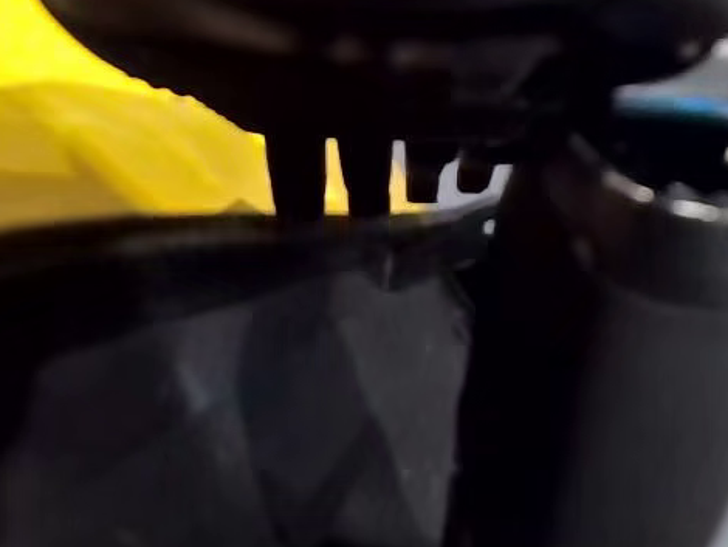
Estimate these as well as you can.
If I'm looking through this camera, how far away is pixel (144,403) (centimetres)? 11.0 cm
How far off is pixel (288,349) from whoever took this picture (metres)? 0.128 m
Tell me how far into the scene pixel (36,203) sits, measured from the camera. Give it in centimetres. 9.7 cm
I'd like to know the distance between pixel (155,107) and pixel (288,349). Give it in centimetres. 7.9 cm
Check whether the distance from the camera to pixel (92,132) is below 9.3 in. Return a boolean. True
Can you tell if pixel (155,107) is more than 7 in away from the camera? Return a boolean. False
